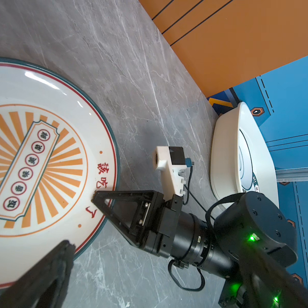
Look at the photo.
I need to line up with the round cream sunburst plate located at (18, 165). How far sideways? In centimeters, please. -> 14.3 cm left
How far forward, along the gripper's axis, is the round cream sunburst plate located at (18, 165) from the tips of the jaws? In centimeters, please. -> 9.6 cm
